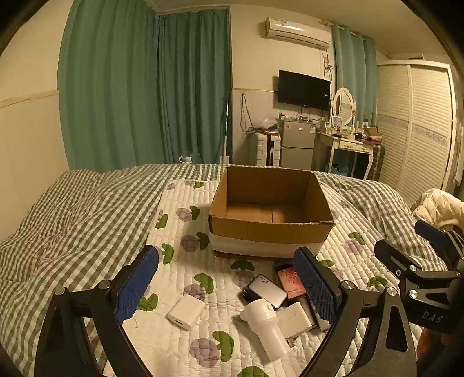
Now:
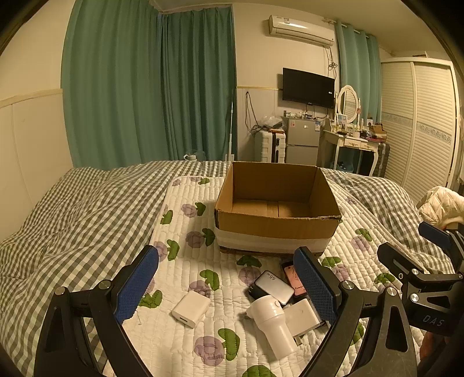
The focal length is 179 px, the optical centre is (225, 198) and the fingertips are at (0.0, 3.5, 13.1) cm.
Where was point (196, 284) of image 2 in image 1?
[191, 288]
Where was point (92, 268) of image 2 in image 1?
[89, 272]
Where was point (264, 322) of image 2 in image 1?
[257, 324]
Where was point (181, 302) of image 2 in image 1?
[176, 305]
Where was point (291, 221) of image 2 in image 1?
[283, 227]
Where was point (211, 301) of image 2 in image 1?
[206, 304]
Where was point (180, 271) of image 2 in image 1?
[175, 275]
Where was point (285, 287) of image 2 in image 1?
[278, 290]
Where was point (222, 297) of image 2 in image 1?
[216, 300]
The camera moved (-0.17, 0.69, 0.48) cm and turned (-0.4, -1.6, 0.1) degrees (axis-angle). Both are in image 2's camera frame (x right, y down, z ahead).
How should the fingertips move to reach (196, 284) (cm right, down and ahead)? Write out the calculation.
In image 1: (191, 288)
Lens distortion: too large to triangulate
Depth by eye ≈ 27.5 cm
Right of the camera ≈ -4.8 cm
Down from the camera ≈ 14.5 cm
From the fingertips = (right, down, depth) - fingertips = (-4.8, 14.5, 27.5) - (0.0, 3.5, 13.1) = (-4.8, 11.0, 14.4) cm
If I closed now, would that point be between the fingertips? no
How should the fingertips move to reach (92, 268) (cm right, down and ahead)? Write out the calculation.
In image 1: (89, 272)
Lens distortion: too large to triangulate
Depth by eye ≈ 19.6 cm
Right of the camera ≈ -19.6 cm
Down from the camera ≈ 10.3 cm
From the fingertips = (right, down, depth) - fingertips = (-19.6, 10.3, 19.6) - (0.0, 3.5, 13.1) = (-19.6, 6.8, 6.5) cm
If I closed now, would that point be between the fingertips? no
